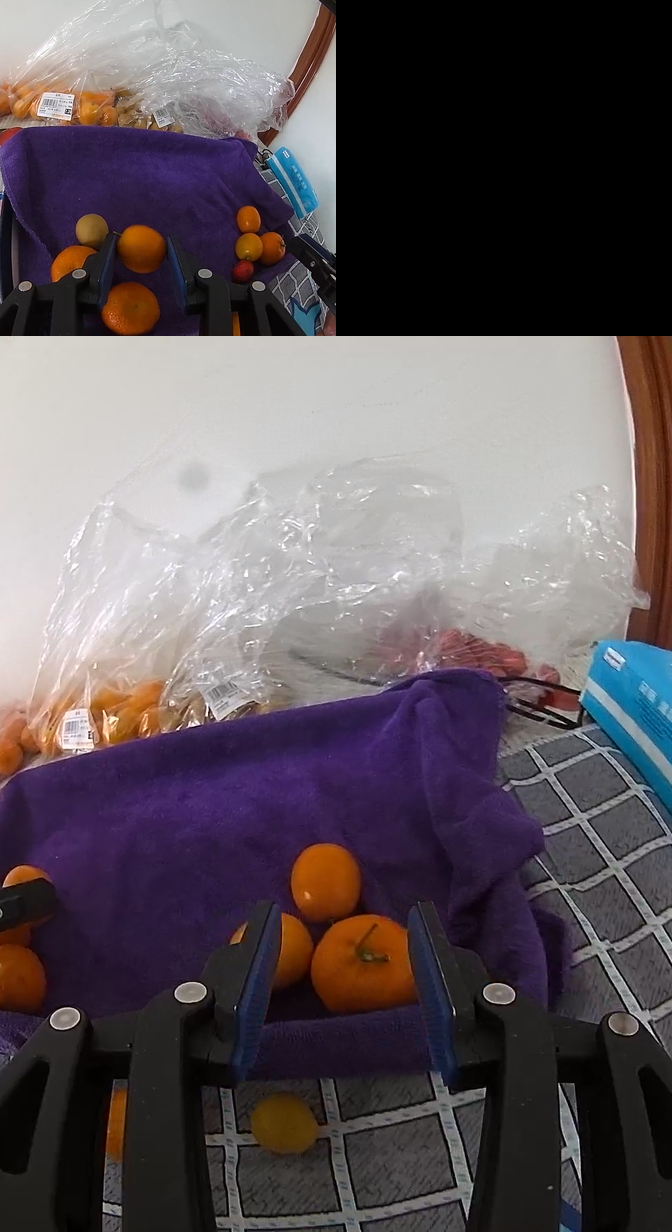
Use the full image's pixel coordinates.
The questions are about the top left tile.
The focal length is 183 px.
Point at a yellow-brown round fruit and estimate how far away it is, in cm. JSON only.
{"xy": [91, 230], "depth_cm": 12.8}
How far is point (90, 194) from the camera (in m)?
0.172
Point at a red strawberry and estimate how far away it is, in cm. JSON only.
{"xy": [243, 270], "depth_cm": 15.1}
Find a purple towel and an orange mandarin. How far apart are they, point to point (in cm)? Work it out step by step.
Purple towel: at (130, 171), depth ≈ 20.6 cm
Orange mandarin: at (141, 249), depth ≈ 10.4 cm
Gap in the image plane ≈ 6.0 cm
Depth gap = 20.6 - 10.4 = 10.2 cm
Distance = √(gap in the image plane² + depth gap²) = √(6.0² + 10.2²) = 11.8 cm
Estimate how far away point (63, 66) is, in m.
0.189
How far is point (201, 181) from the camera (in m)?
0.232
